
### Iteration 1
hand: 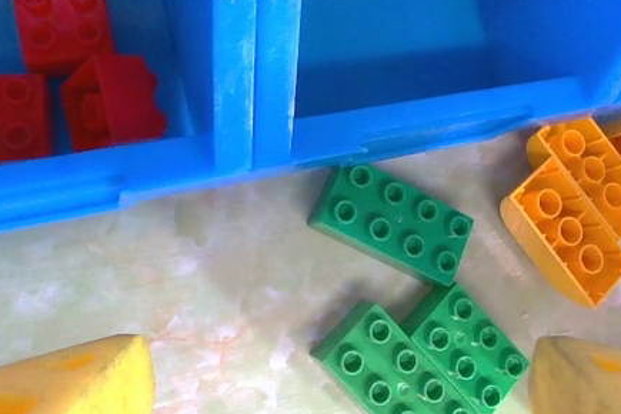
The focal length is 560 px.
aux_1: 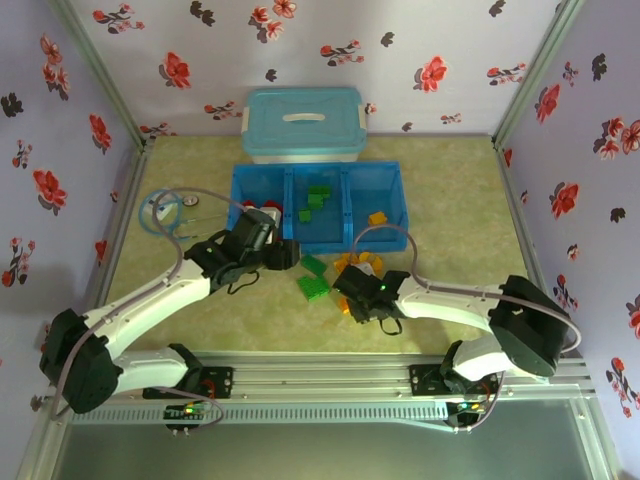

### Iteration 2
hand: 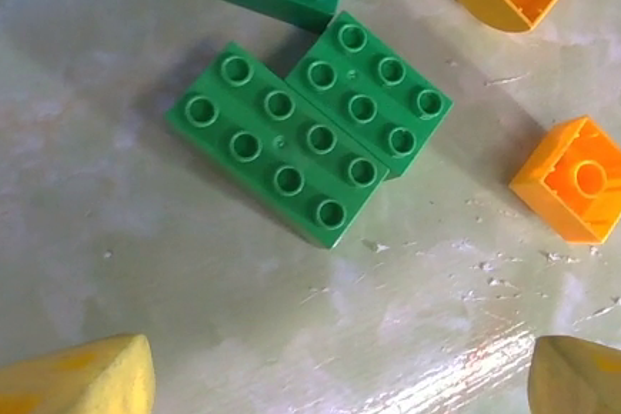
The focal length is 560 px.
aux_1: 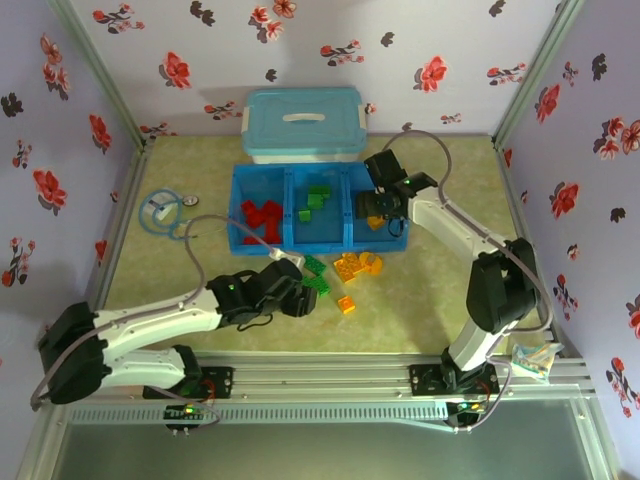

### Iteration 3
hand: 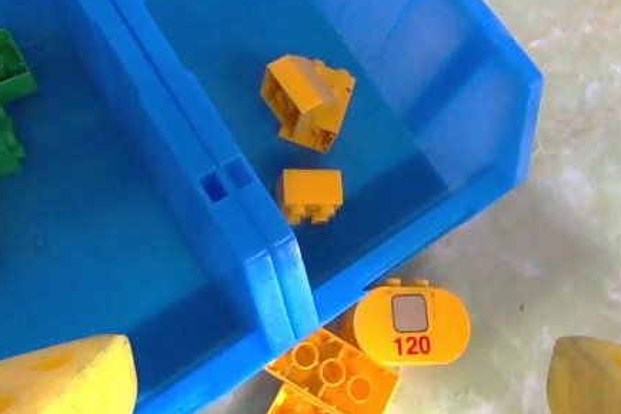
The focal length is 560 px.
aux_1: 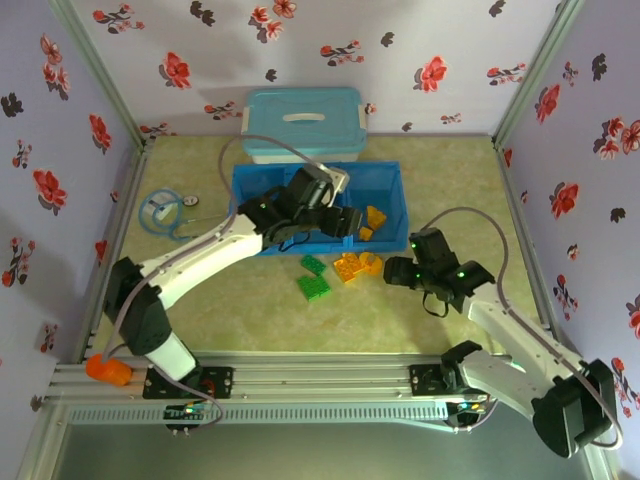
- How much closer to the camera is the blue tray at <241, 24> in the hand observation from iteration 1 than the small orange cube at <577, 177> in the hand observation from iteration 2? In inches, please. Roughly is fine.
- 2 inches
